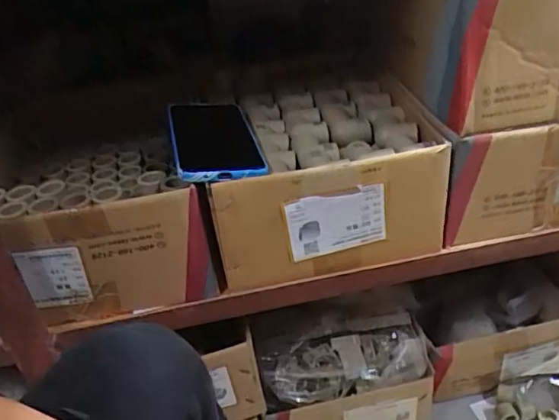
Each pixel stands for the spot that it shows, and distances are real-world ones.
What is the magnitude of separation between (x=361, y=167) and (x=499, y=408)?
19.07 inches

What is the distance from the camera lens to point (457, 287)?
2.612ft

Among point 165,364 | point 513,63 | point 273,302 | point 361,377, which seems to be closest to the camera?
point 165,364

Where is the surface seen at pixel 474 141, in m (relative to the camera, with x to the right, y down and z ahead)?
(0.172, -0.060, 0.473)

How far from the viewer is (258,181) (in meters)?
0.44

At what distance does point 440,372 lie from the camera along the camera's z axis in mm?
731

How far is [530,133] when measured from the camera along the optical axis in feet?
1.56

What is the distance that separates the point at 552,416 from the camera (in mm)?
726

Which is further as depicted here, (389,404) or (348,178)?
(389,404)

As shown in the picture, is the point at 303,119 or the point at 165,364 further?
the point at 303,119

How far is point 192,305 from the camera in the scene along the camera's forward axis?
496mm

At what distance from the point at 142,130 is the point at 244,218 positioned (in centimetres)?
24.9

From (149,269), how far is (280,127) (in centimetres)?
19.4

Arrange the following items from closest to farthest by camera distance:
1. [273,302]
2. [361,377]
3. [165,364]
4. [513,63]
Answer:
[165,364]
[513,63]
[273,302]
[361,377]

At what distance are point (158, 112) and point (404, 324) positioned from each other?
40.1 cm

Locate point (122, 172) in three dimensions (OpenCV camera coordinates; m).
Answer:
(-0.168, -0.040, 0.575)

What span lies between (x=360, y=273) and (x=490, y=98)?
0.642 feet

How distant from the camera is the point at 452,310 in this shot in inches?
32.46

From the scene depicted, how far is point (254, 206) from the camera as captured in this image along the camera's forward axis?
1.496 feet

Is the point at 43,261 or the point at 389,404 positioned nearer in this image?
the point at 43,261

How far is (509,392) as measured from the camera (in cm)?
77.9

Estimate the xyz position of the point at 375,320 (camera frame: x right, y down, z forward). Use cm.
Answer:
(12.5, 14.3, 69.8)

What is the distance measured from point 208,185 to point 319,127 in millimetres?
155
